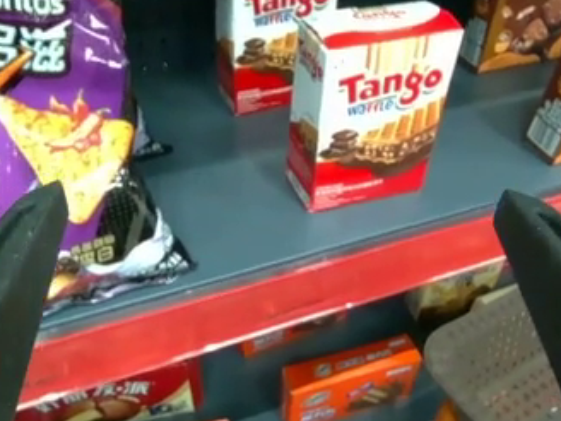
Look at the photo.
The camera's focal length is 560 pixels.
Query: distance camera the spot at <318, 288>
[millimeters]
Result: approximately 405mm
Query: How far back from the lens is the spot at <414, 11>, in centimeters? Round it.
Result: approximately 38cm
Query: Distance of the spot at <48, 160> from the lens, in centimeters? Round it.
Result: approximately 31cm
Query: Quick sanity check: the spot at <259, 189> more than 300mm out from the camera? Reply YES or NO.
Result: YES
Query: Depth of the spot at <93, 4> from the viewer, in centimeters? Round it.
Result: approximately 36cm
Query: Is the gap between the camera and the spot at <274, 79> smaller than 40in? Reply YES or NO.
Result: YES
